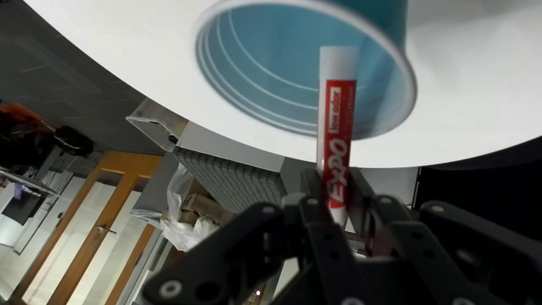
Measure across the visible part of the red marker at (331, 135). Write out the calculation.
True size ≈ 1.6 cm
Opposite edges: (317, 135), (351, 136)
Size in pixels = sqrt((351 - 317)^2 + (136 - 135)^2) = 34 px
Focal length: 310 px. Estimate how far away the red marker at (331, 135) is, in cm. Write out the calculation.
Distance from the camera = focal length * true size / size in pixels = 310 * 1.6 / 34 = 14.6 cm
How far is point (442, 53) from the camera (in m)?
0.244
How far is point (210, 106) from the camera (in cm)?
46.7
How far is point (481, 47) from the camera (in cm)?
22.9
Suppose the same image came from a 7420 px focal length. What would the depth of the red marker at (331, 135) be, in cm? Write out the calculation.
Distance from the camera = focal length * true size / size in pixels = 7420 * 1.6 / 34 = 349.2 cm
